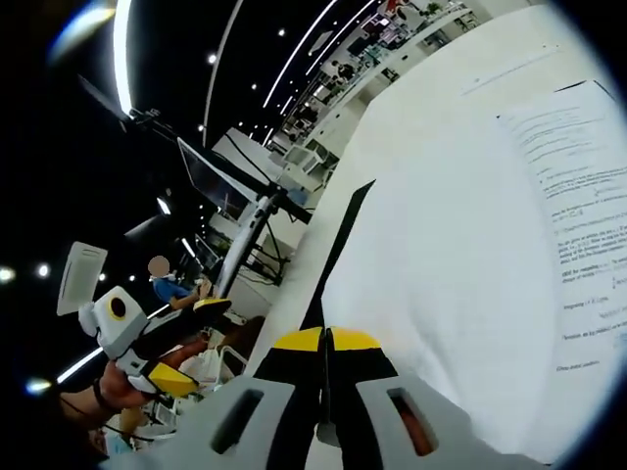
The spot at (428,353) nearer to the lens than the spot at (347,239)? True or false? true
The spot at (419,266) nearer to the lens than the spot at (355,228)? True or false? true
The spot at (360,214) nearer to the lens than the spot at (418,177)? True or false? false
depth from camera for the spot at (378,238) around 24.9 centimetres
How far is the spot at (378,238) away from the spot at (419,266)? around 8.6 centimetres
